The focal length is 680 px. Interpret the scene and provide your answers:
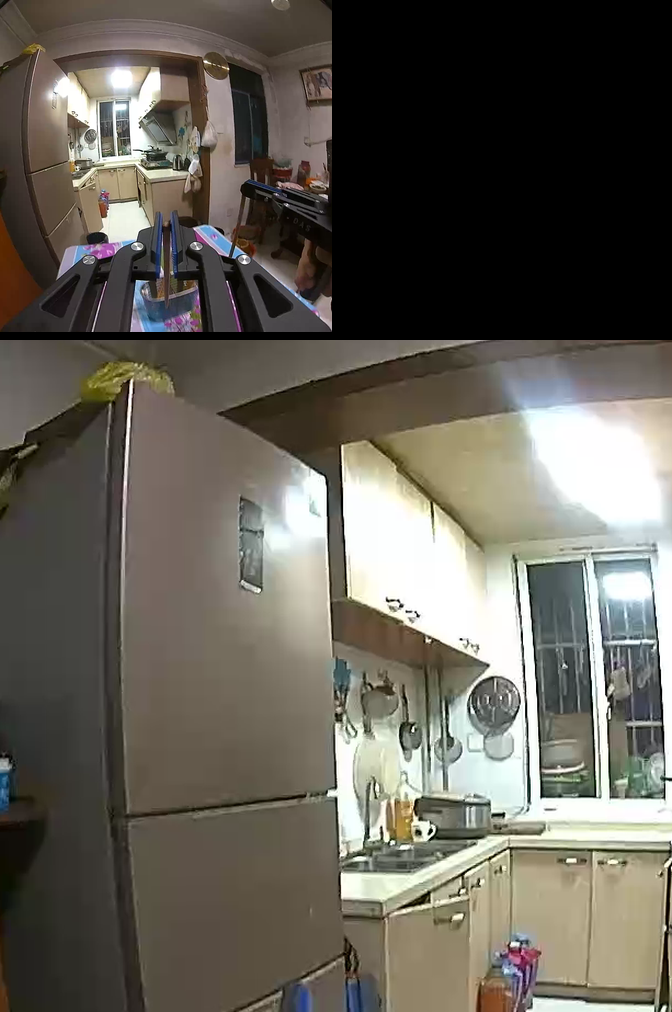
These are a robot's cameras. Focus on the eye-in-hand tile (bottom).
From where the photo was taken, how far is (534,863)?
2949 millimetres

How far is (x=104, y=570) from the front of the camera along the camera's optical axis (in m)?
0.98

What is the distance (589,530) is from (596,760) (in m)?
1.22

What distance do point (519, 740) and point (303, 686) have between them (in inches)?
94.11

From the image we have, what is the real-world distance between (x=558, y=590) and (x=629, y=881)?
5.283 feet

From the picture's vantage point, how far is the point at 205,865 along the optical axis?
39.70 inches

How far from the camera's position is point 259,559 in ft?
3.99

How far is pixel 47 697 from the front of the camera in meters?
1.03

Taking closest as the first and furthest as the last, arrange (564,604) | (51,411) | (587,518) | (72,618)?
(72,618), (51,411), (587,518), (564,604)

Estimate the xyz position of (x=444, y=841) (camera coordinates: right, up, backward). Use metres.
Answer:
(0.493, -0.736, -2.945)

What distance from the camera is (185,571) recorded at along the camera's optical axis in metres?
1.05

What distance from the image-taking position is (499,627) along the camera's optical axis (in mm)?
3584

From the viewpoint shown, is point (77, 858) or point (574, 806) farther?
point (574, 806)

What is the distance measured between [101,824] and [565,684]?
9.916 feet

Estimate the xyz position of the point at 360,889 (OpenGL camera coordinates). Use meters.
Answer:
(0.075, -0.616, -1.891)

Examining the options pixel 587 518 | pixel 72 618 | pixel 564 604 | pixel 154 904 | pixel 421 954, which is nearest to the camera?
pixel 154 904

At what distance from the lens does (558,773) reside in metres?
3.47

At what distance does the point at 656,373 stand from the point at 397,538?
50.04 inches

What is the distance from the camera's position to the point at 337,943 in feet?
4.28

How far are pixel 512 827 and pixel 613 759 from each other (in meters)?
0.72

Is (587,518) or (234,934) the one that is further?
(587,518)

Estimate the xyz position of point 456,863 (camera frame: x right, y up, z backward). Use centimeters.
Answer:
(43.8, -67.2, -235.5)

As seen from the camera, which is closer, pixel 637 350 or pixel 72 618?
pixel 72 618
